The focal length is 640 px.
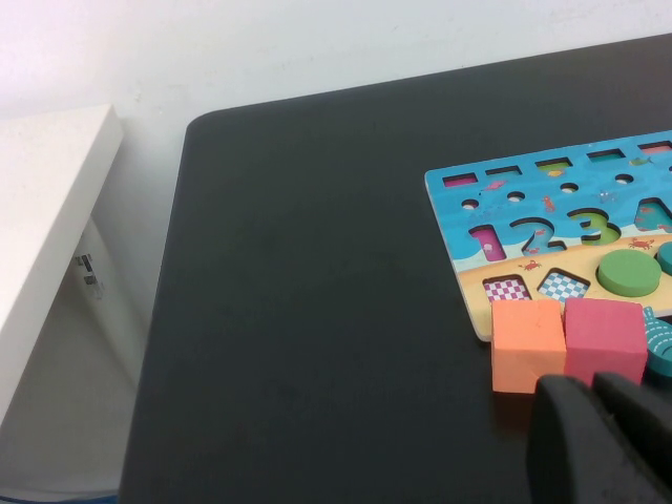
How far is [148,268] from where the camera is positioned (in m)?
0.74

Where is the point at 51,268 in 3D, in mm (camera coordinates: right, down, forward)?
(-202, 7, 453)

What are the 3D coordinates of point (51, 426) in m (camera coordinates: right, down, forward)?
(-0.324, 0.192, 0.729)

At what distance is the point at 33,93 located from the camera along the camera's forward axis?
0.61 m

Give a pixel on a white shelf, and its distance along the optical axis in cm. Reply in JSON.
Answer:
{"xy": [42, 210], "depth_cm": 48.5}

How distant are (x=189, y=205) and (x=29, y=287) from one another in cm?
13.2

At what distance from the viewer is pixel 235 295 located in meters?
0.41

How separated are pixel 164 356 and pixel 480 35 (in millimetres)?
439

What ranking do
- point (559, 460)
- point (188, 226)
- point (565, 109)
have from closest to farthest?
1. point (559, 460)
2. point (188, 226)
3. point (565, 109)

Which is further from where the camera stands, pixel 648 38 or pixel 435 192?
pixel 648 38

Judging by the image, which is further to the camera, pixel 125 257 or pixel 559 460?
pixel 125 257

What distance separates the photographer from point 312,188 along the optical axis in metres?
0.50

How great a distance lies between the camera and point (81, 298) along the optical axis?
627mm

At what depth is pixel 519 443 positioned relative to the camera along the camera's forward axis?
309mm

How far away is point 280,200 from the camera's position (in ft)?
1.62

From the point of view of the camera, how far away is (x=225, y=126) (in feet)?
1.97

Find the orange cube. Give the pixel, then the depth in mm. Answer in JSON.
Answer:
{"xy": [527, 340], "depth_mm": 318}

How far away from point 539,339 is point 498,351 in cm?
2.1

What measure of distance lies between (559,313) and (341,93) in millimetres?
369
